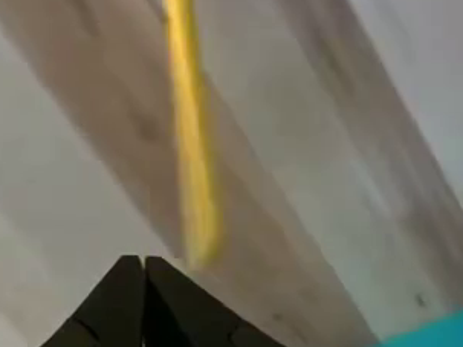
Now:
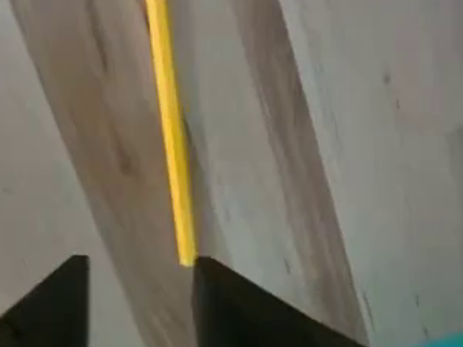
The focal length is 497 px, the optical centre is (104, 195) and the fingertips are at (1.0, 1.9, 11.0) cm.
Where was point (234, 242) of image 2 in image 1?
[294, 191]
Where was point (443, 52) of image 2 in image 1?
out of view
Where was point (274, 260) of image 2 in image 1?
[350, 199]
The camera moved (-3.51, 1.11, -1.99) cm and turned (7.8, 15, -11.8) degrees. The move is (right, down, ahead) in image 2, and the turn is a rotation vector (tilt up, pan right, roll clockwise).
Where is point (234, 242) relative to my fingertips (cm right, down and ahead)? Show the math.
Match in image 1: (294, 191)
Lens distortion: small
Corrected for the turn = (294, 191) rotated by (-7.8, -15, 11.8) degrees = (148, 281)
Parallax in x = 148 − 234 = -86 px
Pixels from centre = 148 − 104 = 44 px
Depth = (focal length × move right − pixels from centre × move ahead) / parallax = (497 × (-3.51) − 44 × (-1.99)) / (-86) = (-1744.47 − (-87.56)) / (-86) = -1656.91 / (-86) = 19.3 cm
Right of the camera = (x − centre x) × depth / focal length = (234 − 104) × 19.3 / 497 = 5.0 cm
Down from the camera = (y − centre y) × depth / focal length = (242 − 195) × 19.3 / 497 = 1.8 cm
Offset = (right, down, depth) − fingertips = (5.0, 1.8, 19.3) − (1.0, 1.9, 11.0) = (4.0, -0.1, 8.3) cm
Is that point where the fingertips would close? no
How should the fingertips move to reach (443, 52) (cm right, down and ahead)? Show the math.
Match in image 1: out of view, so can't triangulate
Estimated depth ≈ 17.9 cm
Right of the camera ≈ 12.4 cm
Down from the camera ≈ -5.2 cm
Offset = (right, down, depth) − fingertips = (12.4, -5.2, 17.9) − (1.0, 1.9, 11.0) = (11.4, -7.1, 6.9) cm
Is that point where the fingertips would close? no
